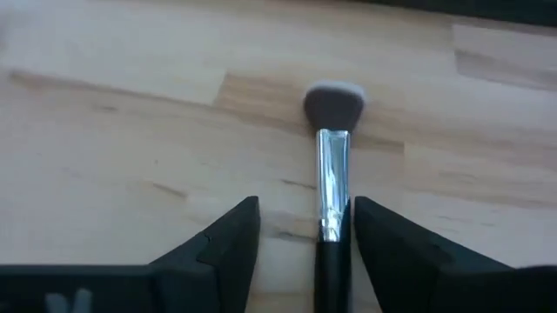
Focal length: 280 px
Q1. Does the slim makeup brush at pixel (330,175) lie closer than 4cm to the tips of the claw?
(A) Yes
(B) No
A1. (A) Yes

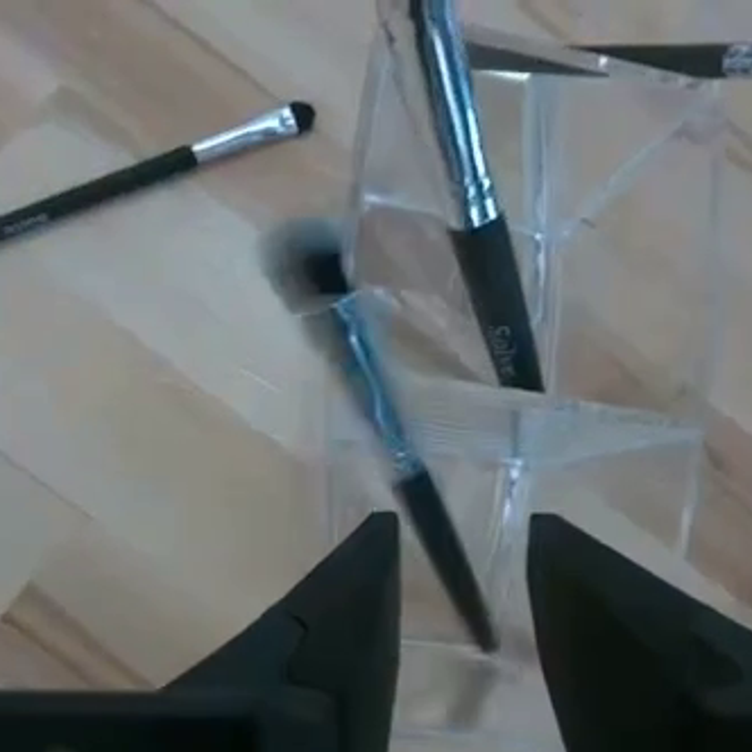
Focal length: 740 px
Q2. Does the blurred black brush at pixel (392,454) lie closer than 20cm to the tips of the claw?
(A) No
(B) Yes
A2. (B) Yes

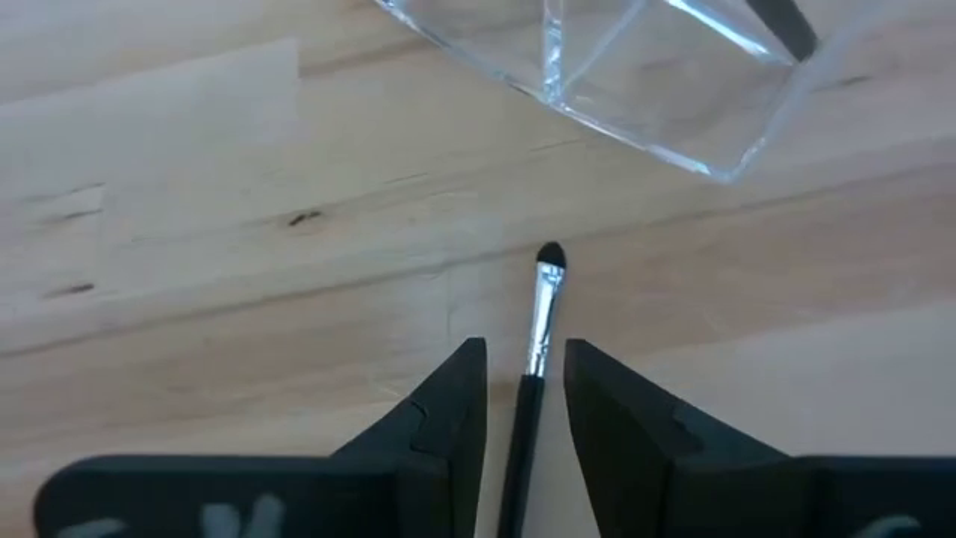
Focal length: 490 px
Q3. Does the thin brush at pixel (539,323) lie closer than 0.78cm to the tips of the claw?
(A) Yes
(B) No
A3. (B) No

